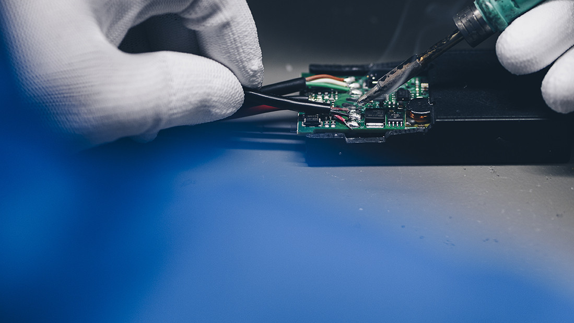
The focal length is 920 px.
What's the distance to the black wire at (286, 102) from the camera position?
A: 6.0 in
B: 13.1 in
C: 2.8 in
B
